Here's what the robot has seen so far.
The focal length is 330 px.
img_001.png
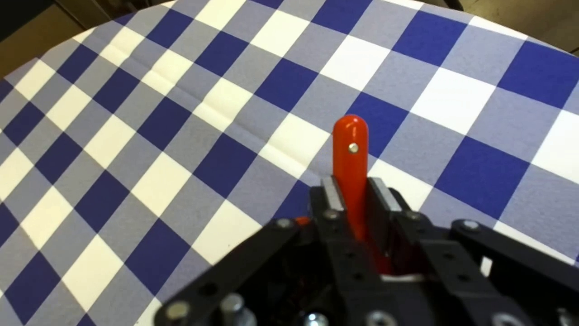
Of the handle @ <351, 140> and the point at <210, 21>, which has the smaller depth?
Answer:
handle @ <351, 140>
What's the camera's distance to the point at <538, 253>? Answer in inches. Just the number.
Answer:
4.2
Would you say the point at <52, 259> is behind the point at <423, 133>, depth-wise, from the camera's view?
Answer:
Yes.
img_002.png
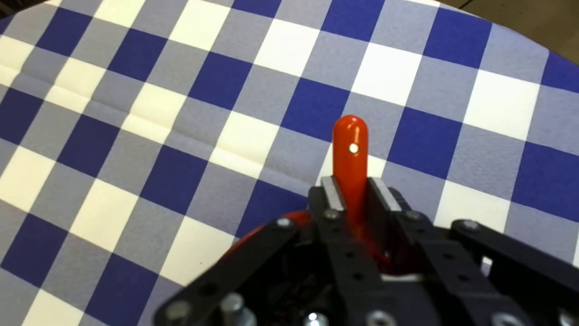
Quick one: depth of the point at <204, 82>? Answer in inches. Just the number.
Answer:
10.6
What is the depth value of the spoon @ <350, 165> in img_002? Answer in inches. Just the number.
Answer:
6.3
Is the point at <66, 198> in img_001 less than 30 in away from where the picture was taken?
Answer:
Yes.
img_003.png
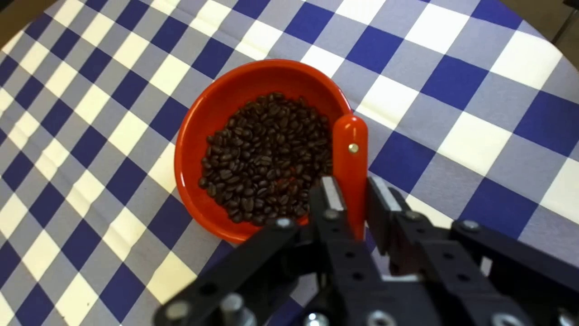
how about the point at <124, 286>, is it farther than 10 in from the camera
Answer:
Yes.
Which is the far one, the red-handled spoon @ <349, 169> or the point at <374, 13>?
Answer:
point at <374, 13>
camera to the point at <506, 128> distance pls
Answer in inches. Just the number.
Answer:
10.7
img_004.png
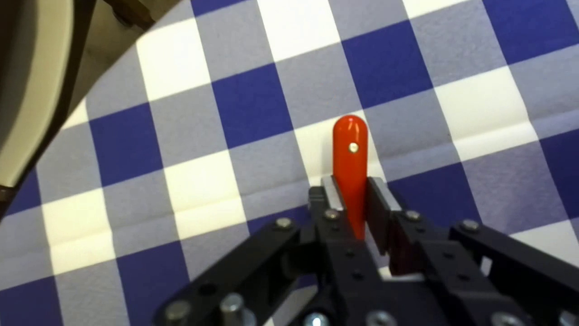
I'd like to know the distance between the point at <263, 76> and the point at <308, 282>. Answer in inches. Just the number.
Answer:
4.8
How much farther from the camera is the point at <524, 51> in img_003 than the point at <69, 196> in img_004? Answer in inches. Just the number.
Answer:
3.1
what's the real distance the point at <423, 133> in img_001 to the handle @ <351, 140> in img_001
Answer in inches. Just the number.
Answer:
3.9
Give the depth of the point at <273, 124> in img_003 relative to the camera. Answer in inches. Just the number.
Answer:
12.6
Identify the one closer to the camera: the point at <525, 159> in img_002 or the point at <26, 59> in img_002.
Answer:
point at <525, 159> in img_002
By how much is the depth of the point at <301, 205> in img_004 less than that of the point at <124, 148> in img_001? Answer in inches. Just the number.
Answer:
4.7
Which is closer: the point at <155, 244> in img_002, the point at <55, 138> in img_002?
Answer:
point at <155, 244> in img_002
